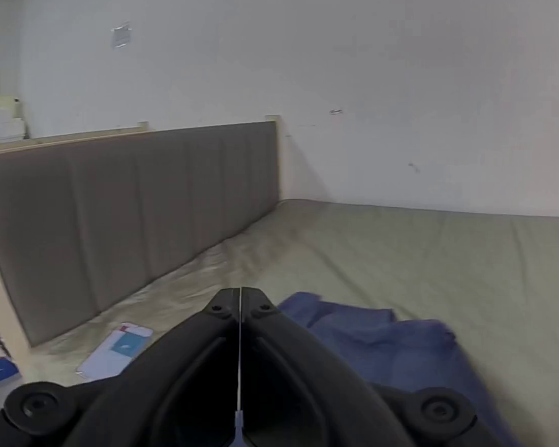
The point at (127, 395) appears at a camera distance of 5.3 cm.
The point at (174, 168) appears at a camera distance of 66.3 cm.
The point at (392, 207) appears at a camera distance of 118.9 cm.
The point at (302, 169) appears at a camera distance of 131.2 cm.
